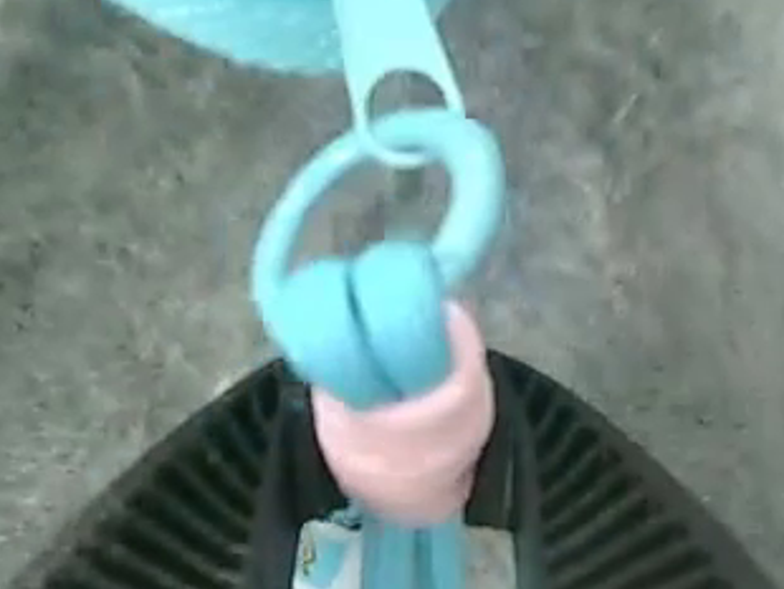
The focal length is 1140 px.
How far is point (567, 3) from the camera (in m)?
0.226
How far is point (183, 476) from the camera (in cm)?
10.4
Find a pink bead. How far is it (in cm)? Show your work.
Pixel: (400, 458)
Endpoints: (339, 480), (489, 386)
Size in pixels = sqrt((489 - 339)^2 + (480 - 386)^2) = 177 px
Physical size ≈ 1.8 cm
Depth = focal length * physical size / size in pixels = 1140 * 1.8 / 177 = 11.6 cm
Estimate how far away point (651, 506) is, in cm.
10.3
